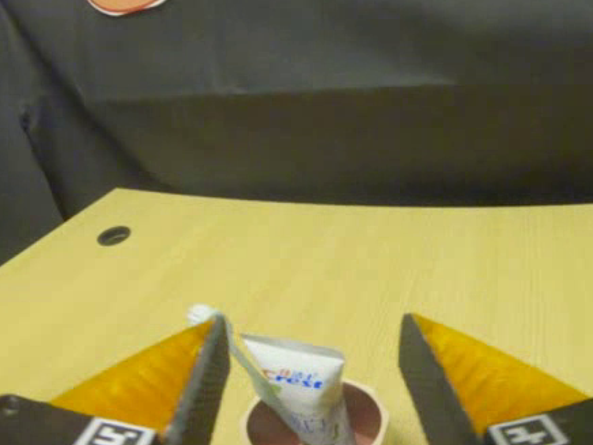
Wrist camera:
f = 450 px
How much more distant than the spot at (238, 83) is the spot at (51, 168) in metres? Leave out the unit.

0.276

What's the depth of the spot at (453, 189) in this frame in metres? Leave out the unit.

0.555

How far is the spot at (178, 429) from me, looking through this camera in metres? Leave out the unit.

0.092

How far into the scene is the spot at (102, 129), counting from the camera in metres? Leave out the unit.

0.739

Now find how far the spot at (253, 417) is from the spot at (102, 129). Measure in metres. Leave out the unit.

0.676

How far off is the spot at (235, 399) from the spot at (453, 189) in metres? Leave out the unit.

0.399

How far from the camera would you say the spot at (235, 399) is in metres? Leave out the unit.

0.358

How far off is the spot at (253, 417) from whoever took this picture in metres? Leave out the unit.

0.248

